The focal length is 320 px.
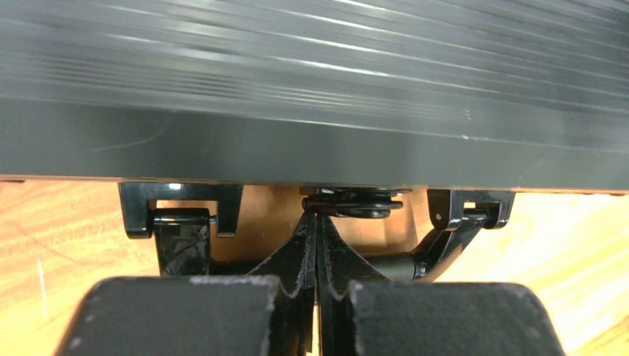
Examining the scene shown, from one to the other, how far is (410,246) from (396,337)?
0.159 meters

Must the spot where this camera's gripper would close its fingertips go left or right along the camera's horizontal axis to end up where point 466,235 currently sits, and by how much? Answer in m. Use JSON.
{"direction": "right", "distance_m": 0.068}

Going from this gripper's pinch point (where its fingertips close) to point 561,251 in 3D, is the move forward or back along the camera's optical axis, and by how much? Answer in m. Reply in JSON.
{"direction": "forward", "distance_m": 0.072}

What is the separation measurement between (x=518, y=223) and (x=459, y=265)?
0.054 metres

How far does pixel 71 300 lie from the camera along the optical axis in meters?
0.129

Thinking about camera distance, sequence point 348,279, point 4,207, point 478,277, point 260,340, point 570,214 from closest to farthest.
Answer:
point 260,340 < point 348,279 < point 4,207 < point 478,277 < point 570,214

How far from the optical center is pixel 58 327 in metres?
0.128

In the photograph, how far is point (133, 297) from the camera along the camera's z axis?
0.033 metres

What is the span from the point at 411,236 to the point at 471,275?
0.167 ft

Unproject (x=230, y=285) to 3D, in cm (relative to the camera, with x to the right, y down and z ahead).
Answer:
(-1.0, 1.1, 3.4)

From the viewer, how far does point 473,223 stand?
5.68 inches

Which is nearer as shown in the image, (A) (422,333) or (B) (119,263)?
(A) (422,333)

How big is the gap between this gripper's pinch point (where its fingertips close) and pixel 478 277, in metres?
0.118

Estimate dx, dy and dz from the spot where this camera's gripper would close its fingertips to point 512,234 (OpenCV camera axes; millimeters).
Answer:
(127, 18, 58)

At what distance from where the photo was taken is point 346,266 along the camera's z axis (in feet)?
0.277

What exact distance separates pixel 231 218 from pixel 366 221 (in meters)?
0.086

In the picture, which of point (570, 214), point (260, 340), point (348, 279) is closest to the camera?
point (260, 340)

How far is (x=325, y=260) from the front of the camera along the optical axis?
0.290ft

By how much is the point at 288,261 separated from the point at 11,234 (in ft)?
0.384

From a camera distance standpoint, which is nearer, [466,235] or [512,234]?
[466,235]

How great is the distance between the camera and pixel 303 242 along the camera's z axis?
10.3cm

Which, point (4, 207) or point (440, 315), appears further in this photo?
point (4, 207)

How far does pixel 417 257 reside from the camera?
154mm

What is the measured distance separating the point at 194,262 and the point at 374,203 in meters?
0.070

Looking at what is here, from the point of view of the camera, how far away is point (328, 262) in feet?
0.284

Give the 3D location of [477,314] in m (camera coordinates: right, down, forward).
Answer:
(0.016, 0.014, 0.032)

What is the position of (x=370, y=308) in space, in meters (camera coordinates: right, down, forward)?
(0.005, 0.013, 0.033)
